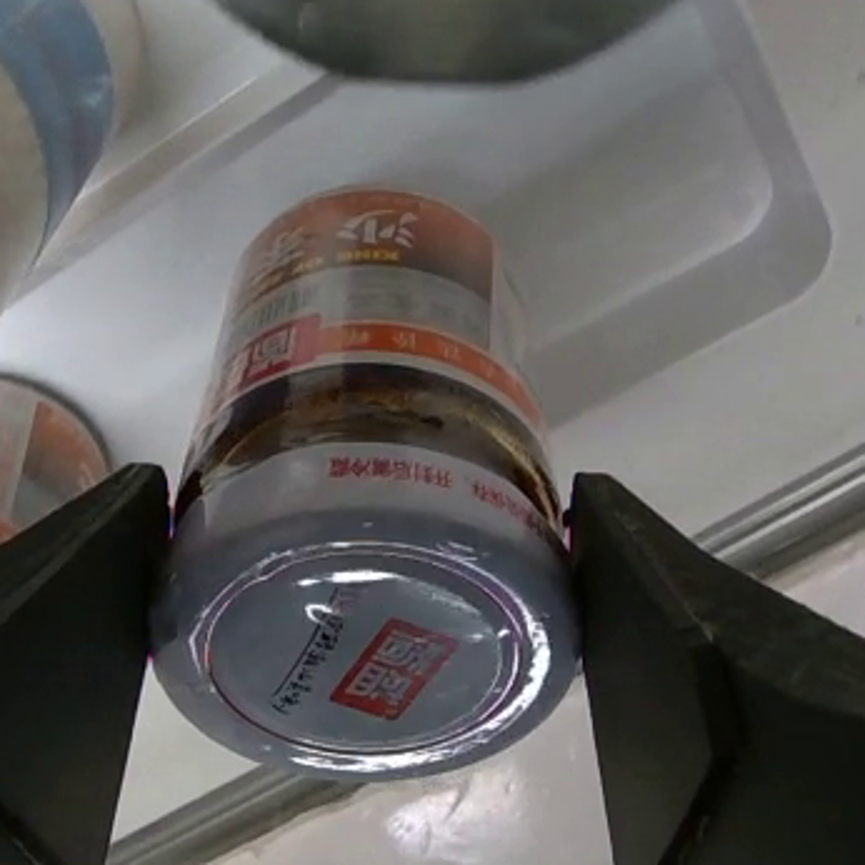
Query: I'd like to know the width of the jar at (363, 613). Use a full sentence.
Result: From the image, the width of the jar at (363, 613) is estimated at 2.1 inches.
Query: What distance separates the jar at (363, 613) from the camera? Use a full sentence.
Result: The picture puts the jar at (363, 613) at a depth of 5.0 inches.
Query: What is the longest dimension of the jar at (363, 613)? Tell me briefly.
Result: The length of the jar at (363, 613) is about 4.1 inches.
